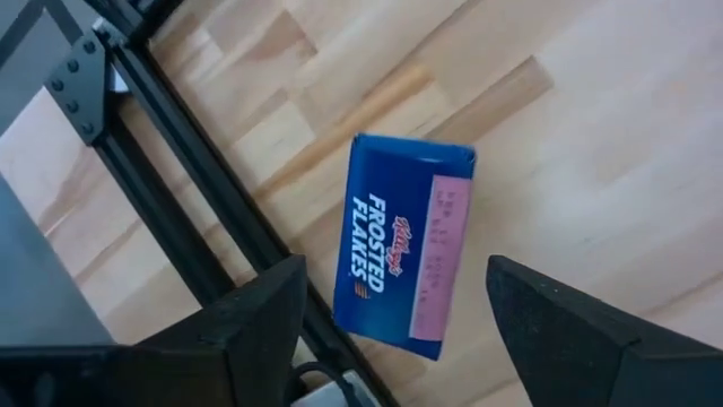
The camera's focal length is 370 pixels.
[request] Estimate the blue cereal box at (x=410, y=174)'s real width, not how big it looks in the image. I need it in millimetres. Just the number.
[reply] 42
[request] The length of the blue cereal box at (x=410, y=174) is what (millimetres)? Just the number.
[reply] 73
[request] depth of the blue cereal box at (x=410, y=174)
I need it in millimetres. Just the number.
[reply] 122
